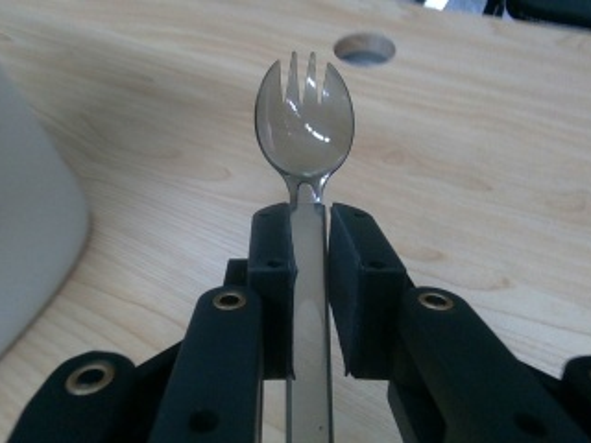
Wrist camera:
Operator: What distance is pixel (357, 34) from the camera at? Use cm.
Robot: 34.8 cm
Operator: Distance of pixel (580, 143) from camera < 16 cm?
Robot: No
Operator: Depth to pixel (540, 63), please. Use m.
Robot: 0.313 m
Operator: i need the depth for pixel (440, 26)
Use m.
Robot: 0.349 m
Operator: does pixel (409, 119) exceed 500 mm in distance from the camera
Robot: No
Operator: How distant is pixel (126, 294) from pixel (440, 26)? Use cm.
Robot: 32.8 cm
